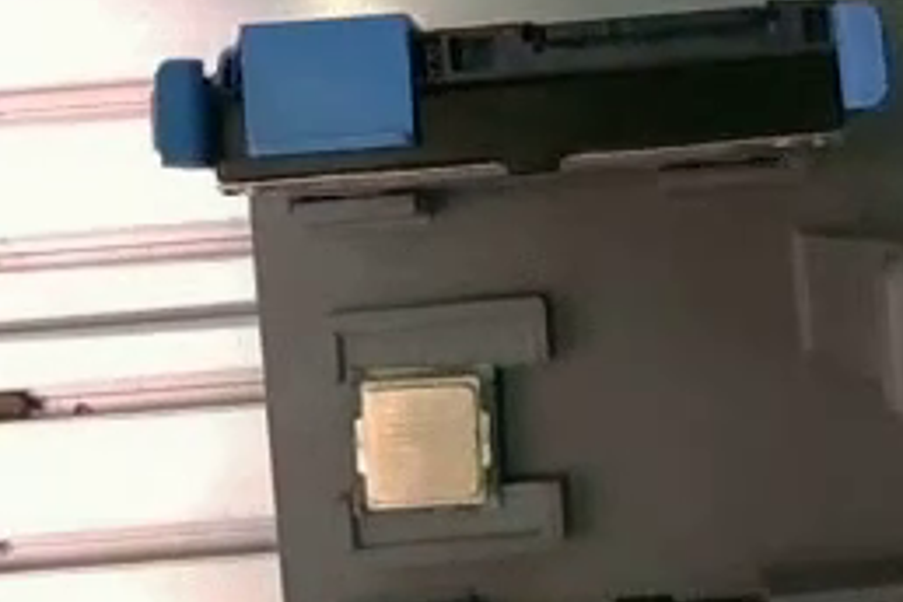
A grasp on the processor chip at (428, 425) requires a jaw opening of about 3.4cm.
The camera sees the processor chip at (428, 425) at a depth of 35.1cm.
